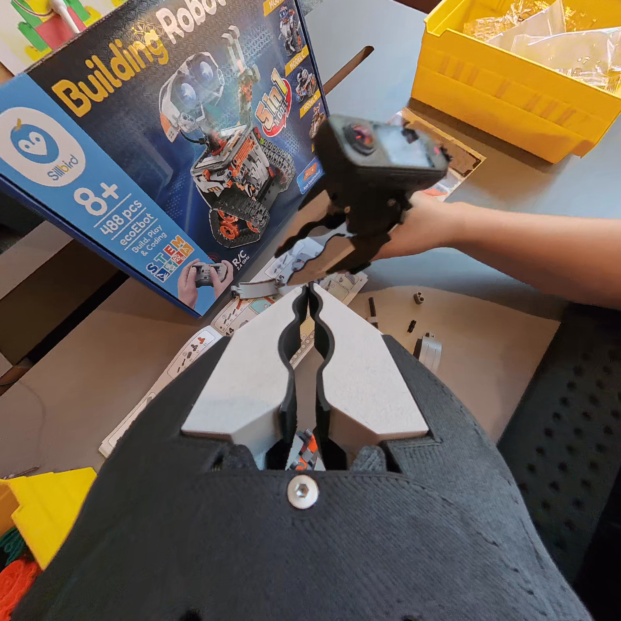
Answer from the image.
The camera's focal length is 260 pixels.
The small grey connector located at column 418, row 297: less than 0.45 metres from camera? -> yes
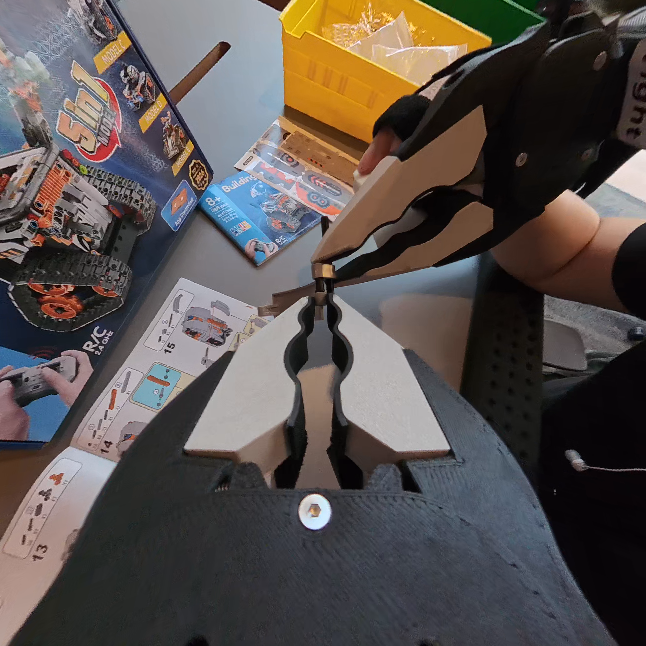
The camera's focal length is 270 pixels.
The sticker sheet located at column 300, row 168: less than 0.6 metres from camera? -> yes
